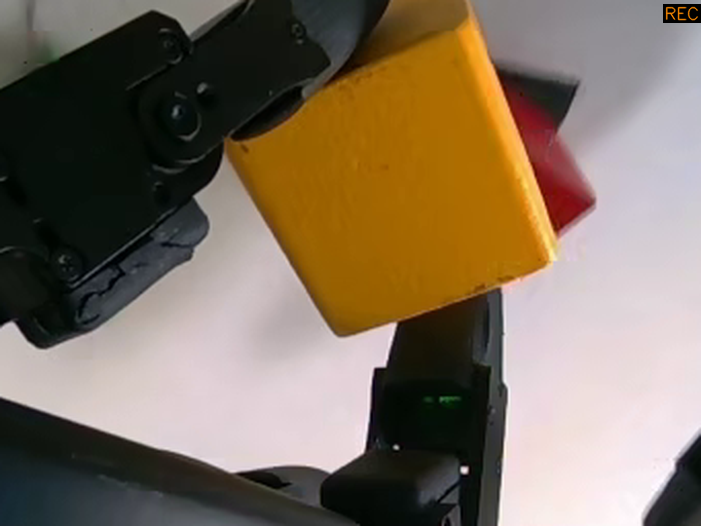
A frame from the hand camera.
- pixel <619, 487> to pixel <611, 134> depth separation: 9.9 inches.
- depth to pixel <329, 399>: 16.2 inches.
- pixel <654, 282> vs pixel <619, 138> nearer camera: Pixel <619, 138>.
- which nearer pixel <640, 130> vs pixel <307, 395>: Pixel <640, 130>.
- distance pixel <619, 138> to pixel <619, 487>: 13.2 inches.
